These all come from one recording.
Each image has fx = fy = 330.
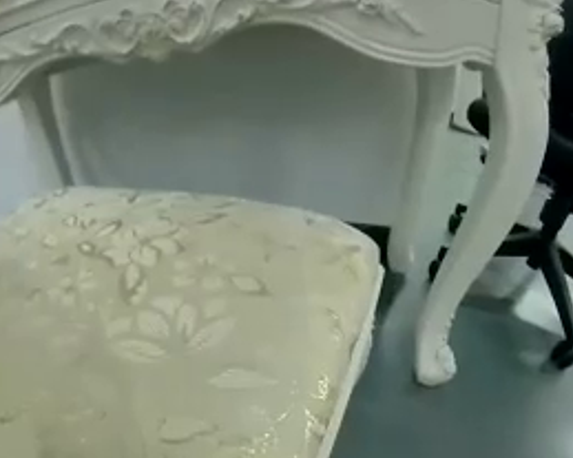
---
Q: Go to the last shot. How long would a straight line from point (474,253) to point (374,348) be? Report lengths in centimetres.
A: approx. 30.2 centimeters
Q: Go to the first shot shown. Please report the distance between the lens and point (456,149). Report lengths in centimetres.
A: approx. 115.5 centimeters
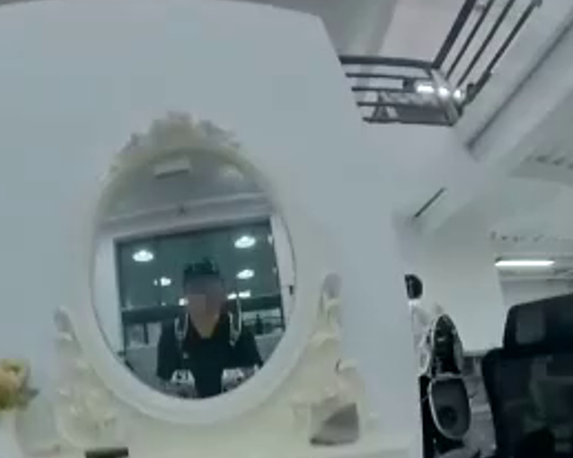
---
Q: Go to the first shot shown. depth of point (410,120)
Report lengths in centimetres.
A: approx. 86.5 centimeters
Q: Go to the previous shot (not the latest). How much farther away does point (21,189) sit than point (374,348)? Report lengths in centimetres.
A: approx. 21.1 centimeters
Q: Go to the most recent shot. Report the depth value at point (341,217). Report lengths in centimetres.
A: approx. 82.3 centimeters
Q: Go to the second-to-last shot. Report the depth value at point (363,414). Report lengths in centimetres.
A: approx. 56.4 centimeters
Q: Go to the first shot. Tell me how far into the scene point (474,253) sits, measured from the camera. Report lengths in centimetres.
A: approx. 52.8 centimeters
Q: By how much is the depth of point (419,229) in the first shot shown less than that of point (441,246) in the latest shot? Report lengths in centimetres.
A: 331.6 centimeters
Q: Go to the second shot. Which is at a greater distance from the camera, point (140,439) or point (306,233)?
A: point (306,233)
